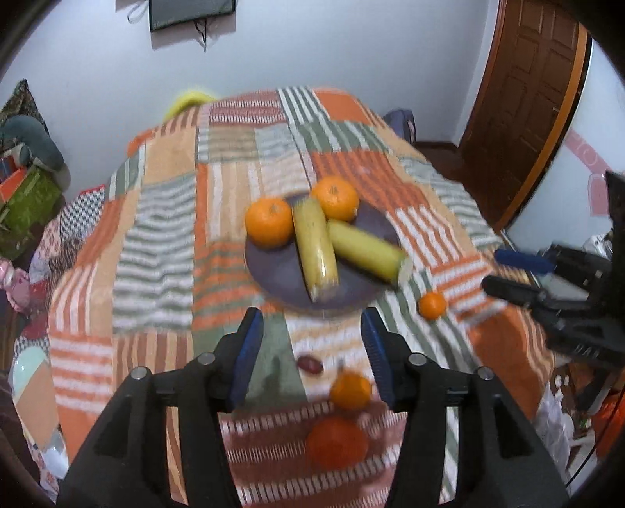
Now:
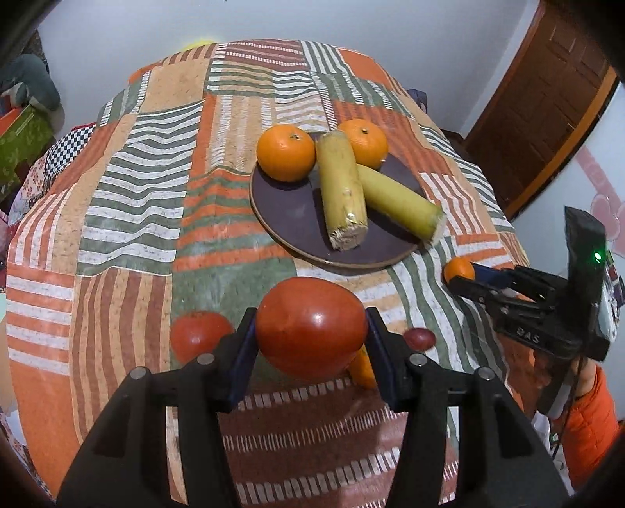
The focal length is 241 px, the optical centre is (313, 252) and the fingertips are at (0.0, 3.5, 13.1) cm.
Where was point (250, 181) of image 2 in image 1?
[244, 250]
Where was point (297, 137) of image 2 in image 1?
[277, 209]
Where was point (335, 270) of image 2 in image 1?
[319, 316]
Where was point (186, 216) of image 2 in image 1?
[196, 285]
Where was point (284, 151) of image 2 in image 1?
[267, 223]
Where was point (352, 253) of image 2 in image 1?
[330, 302]
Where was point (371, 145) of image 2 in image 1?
[341, 202]
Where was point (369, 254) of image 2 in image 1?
[346, 300]
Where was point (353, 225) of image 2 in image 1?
[326, 282]
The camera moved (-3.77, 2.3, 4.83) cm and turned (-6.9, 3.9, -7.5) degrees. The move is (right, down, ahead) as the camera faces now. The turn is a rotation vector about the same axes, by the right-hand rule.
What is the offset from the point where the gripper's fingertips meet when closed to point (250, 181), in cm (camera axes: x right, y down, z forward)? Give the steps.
In image 1: (244, 250)
Lens distortion: too large to triangulate
Depth ≈ 22.6 cm
Right of the camera ≈ -6.2 cm
Down from the camera ≈ -7.0 cm
Offset = (right, down, depth) - fingertips = (-6.2, -7.0, 22.6) - (0.0, 3.5, 13.1) = (-6.2, -10.5, 9.5) cm
Between the fingers? no
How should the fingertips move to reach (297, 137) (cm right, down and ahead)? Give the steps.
In image 1: (277, 209)
Lens distortion: too large to triangulate
Depth ≈ 21.9 cm
Right of the camera ≈ -1.6 cm
Down from the camera ≈ -11.3 cm
Offset = (right, down, depth) - fingertips = (-1.6, -11.3, 21.9) - (0.0, 3.5, 13.1) = (-1.6, -14.8, 8.8) cm
Between the fingers? no
